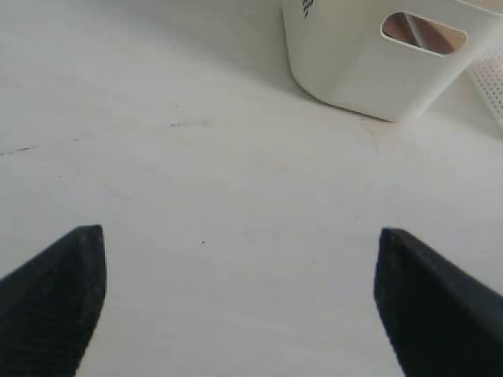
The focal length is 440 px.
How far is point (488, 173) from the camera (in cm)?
47.1
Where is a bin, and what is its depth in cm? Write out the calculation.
Position in the image: (360, 61)
Edges: (284, 32), (501, 32)
Size in pixels = 501 − 284 = 217 px
Physical size ≈ 21.3 cm
Depth = focal length × physical size / size in pixels = 440 × 21.3 / 217 = 43.2 cm
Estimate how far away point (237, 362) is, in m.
0.25
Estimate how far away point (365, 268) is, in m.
0.32
